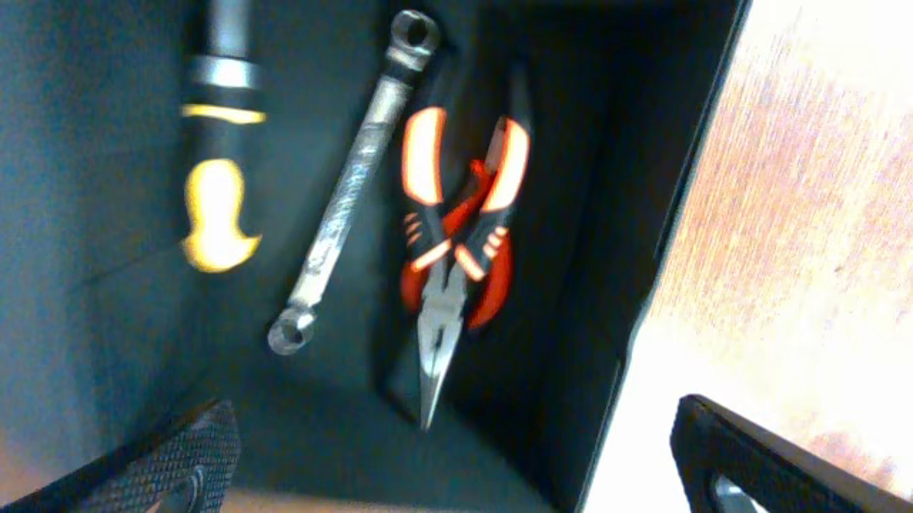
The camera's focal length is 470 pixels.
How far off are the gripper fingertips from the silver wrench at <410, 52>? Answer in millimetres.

around 151 millimetres

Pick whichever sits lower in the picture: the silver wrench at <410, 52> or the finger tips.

the finger tips

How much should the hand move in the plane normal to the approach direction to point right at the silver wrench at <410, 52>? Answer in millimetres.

left: 19 millimetres, up: 64 millimetres

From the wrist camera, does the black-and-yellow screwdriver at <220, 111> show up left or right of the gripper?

left

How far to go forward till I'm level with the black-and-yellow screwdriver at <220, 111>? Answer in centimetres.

around 11.4 centimetres

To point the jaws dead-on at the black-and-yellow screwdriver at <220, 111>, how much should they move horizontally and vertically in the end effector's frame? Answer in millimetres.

left: 92 millimetres, up: 44 millimetres

